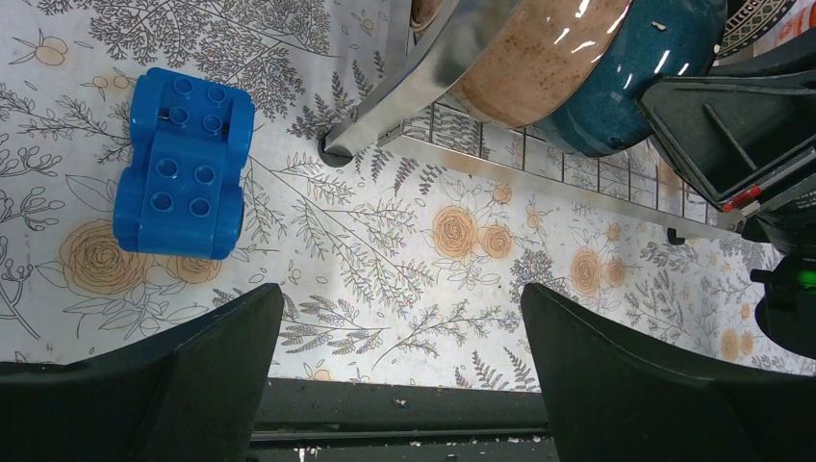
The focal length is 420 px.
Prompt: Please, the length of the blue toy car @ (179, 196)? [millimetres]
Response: 93

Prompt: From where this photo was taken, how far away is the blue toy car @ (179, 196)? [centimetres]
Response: 19.4

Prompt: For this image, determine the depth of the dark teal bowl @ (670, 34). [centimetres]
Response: 20.1

